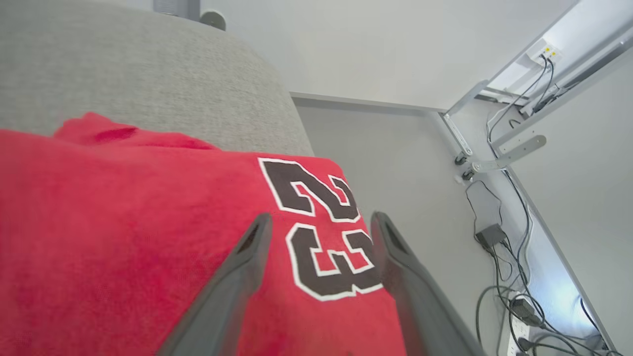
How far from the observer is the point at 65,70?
19.5 cm

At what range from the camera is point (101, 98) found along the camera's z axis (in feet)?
0.655

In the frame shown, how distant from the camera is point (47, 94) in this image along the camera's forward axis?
0.602 ft
